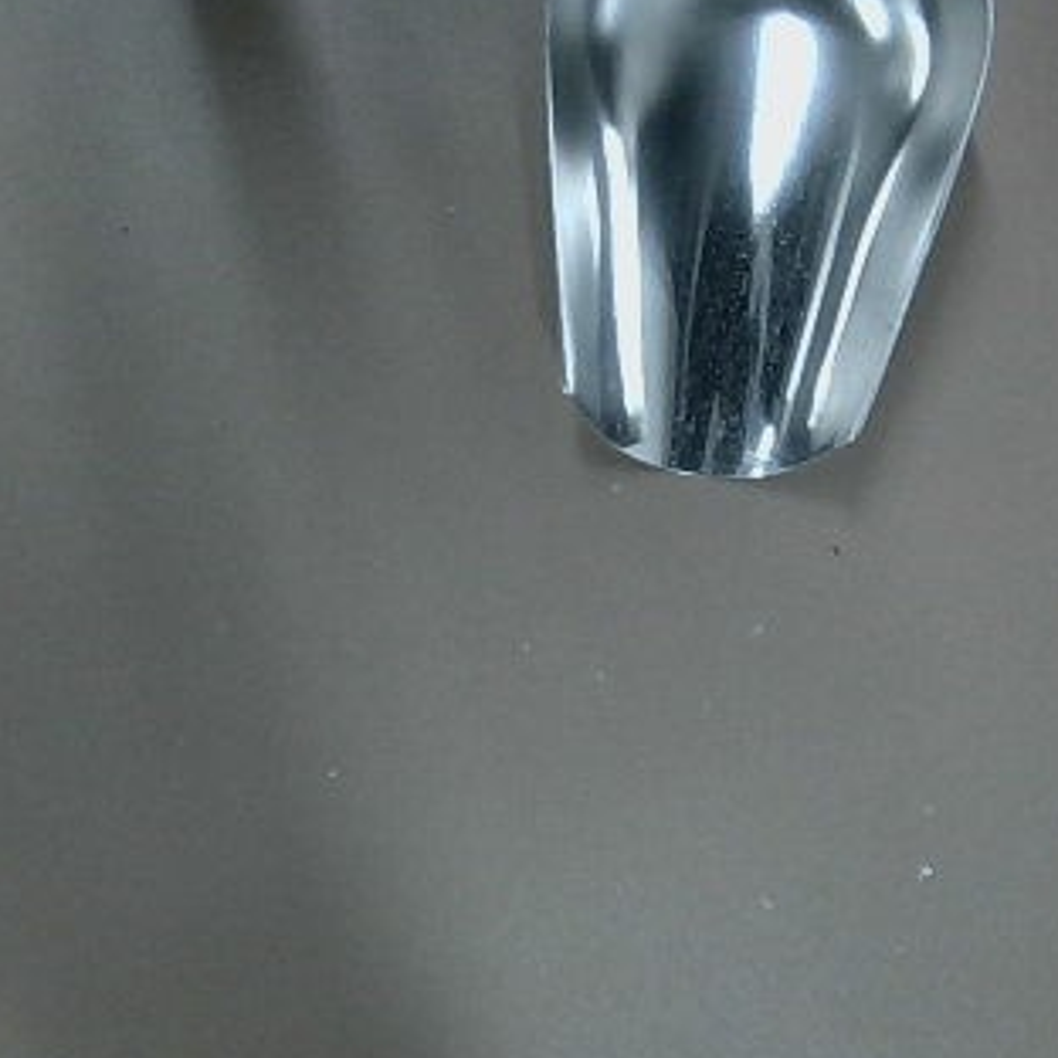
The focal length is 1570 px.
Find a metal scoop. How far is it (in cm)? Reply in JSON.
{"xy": [771, 147], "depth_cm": 35.2}
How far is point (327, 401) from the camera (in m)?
0.37
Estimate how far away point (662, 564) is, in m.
0.38
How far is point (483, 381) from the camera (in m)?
0.38
